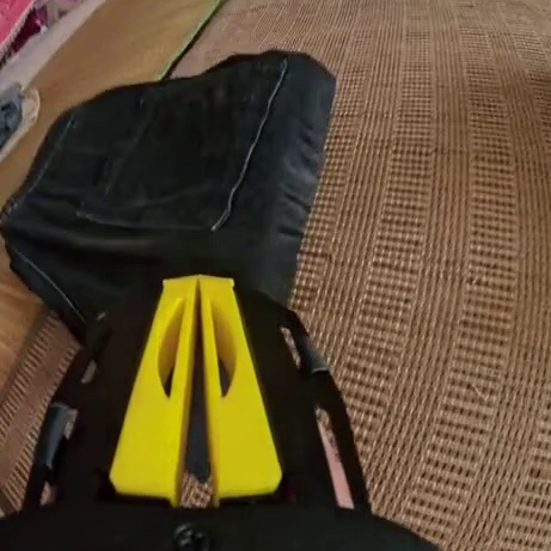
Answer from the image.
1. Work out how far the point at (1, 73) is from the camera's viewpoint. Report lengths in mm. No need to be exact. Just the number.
1917
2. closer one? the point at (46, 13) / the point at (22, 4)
point at (22, 4)
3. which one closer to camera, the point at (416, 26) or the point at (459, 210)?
point at (459, 210)
